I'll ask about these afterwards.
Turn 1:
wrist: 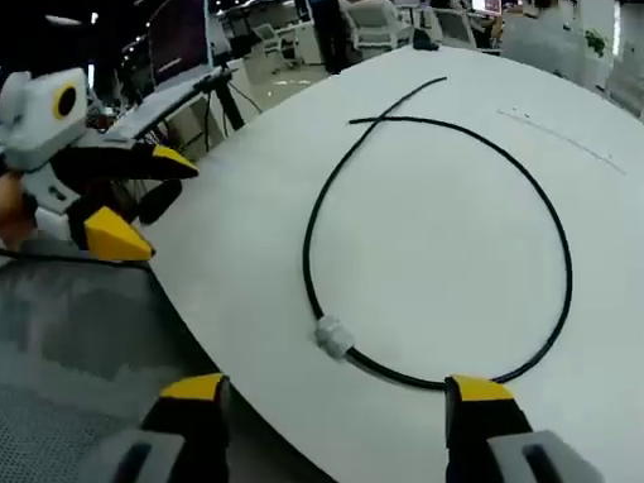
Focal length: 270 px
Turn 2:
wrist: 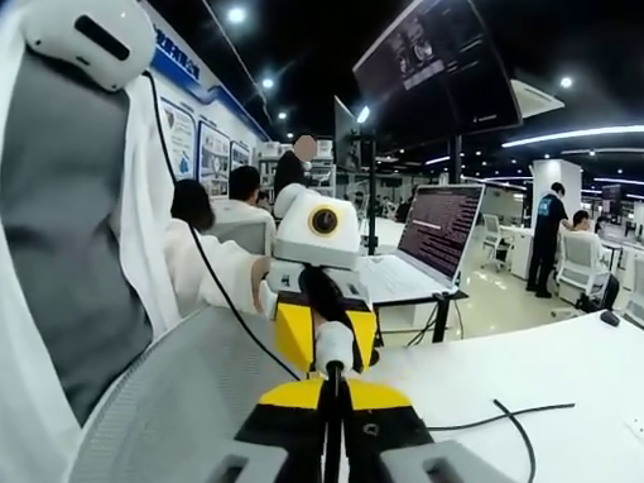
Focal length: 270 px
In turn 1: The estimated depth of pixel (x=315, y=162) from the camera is 37.6 cm.
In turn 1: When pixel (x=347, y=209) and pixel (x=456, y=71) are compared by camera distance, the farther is pixel (x=456, y=71).
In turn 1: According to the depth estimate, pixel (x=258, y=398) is 18.9 cm from the camera.
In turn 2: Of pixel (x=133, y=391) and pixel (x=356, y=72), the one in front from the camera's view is pixel (x=133, y=391).
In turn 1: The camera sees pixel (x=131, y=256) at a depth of 12.5 cm.
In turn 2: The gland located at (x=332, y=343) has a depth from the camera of 13.5 cm.
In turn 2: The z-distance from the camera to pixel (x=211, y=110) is 268.6 cm.
